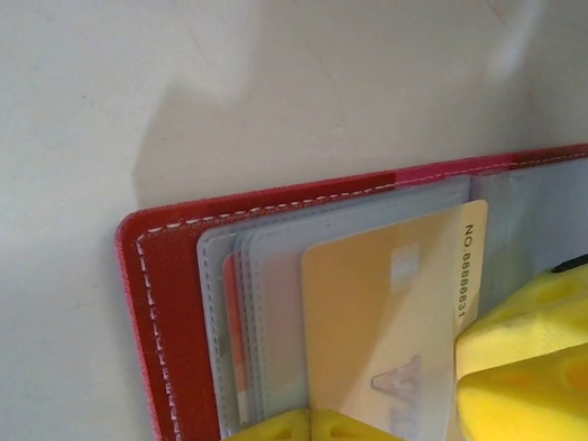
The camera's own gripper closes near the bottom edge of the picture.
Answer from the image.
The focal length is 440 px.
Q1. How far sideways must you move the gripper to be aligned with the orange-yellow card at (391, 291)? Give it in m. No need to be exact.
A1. 0.02 metres right or so.

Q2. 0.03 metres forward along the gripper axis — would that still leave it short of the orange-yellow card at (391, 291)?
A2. no

